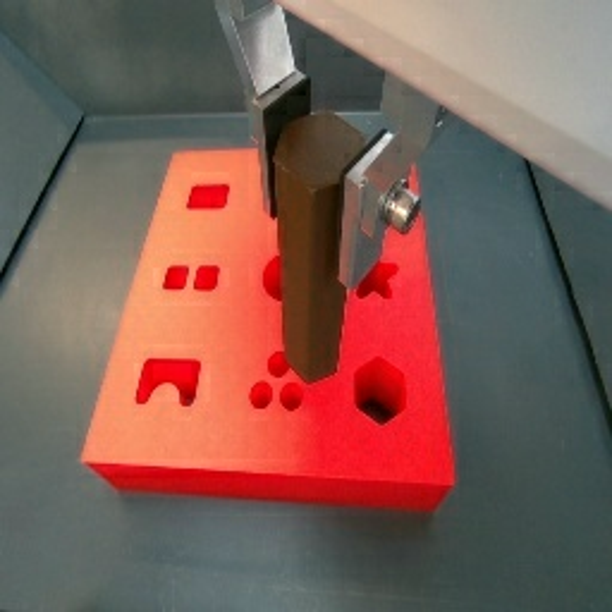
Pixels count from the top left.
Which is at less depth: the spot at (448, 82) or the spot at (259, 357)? The nearer to the camera, of the spot at (448, 82) and the spot at (259, 357), is the spot at (448, 82).
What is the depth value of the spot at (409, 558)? The spot at (409, 558) has a depth from the camera of 24.0cm.
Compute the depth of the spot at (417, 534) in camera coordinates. The range from the camera to the spot at (417, 534) is 24.6cm.
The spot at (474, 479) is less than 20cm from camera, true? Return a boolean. false
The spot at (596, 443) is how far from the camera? Relative to the camera, the spot at (596, 443) sits at a depth of 26.4cm.
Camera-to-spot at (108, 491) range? The depth of the spot at (108, 491) is 27.0cm.
